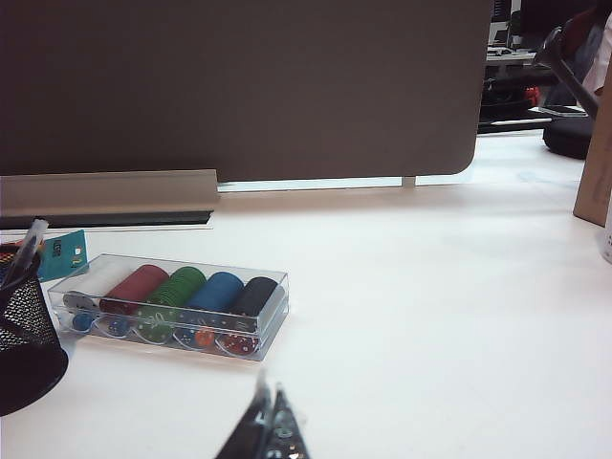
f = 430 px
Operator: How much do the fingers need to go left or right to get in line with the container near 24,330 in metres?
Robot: Around 0.205 meters to the left.
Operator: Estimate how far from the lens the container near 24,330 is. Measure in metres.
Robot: Its depth is about 0.320 meters.
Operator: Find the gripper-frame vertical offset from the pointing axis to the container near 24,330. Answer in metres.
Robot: Move 0.150 meters down.
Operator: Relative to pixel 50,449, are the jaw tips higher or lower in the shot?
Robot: In the shot, the jaw tips appear higher than pixel 50,449.
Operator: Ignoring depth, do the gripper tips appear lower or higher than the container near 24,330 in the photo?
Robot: The gripper tips are lower in the photo.
